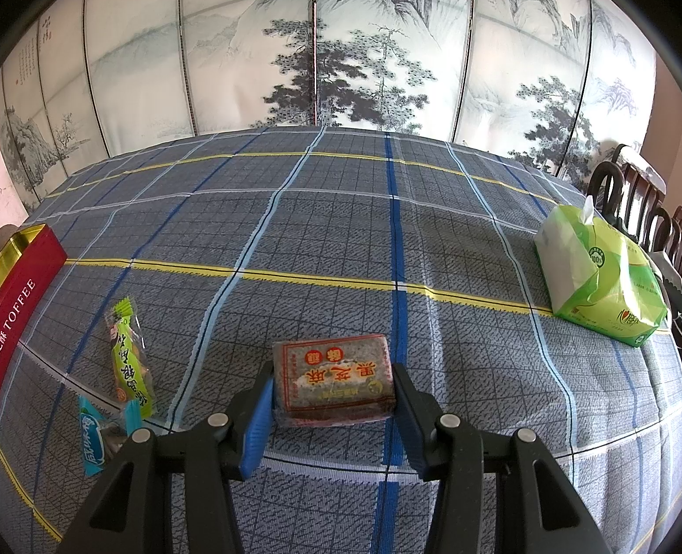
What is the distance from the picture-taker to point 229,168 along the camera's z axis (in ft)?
0.965

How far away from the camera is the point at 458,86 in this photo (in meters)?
0.685

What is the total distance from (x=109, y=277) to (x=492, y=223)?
34.7 centimetres

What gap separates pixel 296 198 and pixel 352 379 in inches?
7.20

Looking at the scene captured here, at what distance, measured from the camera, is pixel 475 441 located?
61 millimetres

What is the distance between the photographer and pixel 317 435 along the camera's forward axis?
0.335ft

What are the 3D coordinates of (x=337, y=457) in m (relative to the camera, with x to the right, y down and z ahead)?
(-0.001, 0.076, 0.095)

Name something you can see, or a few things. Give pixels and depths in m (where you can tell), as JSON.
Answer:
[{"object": "brown wrapped cake block", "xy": [333, 378], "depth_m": 0.100}, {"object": "tabletop", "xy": [338, 240], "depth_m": 0.195}, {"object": "green tissue pack", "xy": [601, 279]}, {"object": "green candy wrapper", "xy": [130, 354], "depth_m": 0.108}, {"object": "light-blue wrapped sweet", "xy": [97, 437]}]

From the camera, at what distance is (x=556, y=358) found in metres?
0.128

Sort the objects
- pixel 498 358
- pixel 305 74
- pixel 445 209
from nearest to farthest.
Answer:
pixel 498 358 → pixel 445 209 → pixel 305 74

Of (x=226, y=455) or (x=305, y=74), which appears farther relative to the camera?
(x=305, y=74)

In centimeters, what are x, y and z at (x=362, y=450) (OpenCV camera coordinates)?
(1.0, 7.4, 9.8)

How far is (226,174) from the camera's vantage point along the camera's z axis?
0.279 meters

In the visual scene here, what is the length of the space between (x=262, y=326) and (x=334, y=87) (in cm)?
85.4

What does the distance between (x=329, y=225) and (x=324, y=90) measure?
76.1 cm

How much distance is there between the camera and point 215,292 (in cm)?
15.7

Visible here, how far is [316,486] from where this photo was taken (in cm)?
8.6

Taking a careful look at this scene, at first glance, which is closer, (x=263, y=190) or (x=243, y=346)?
(x=243, y=346)
